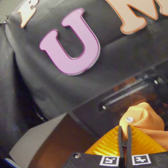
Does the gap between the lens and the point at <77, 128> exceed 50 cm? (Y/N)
N.
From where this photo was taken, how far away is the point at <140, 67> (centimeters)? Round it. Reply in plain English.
From where the picture was taken, the point at <140, 67> is about 41 cm away.
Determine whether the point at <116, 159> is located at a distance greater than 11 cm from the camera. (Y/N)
N.
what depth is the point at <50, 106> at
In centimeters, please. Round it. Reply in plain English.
The image puts the point at <50, 106> at a depth of 72 cm.
